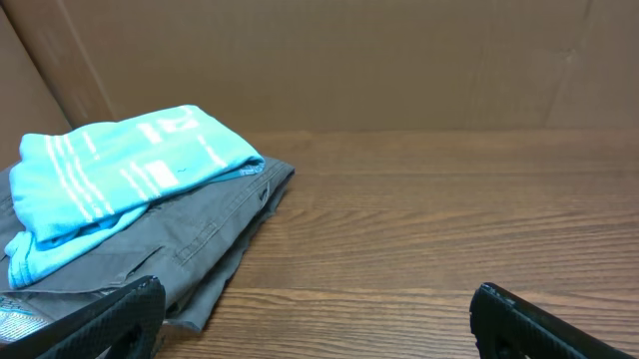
The photo places point (131,63) at a depth of 22 inches.
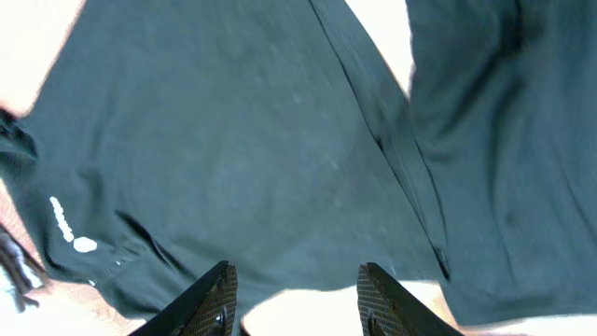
The photo places point (143,86) at a depth of 12 inches.
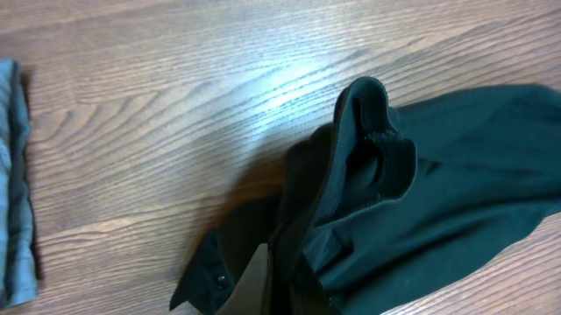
The photo places point (457,21) at a depth of 14 inches.
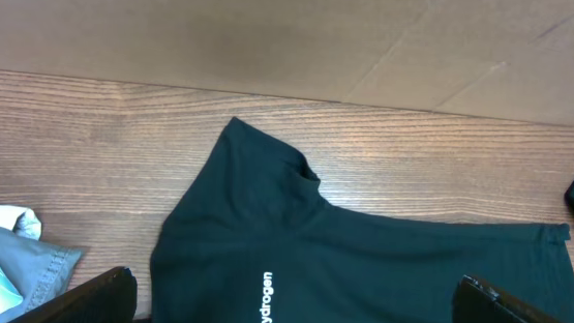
The photo places point (463,63) at a depth of 15 inches.
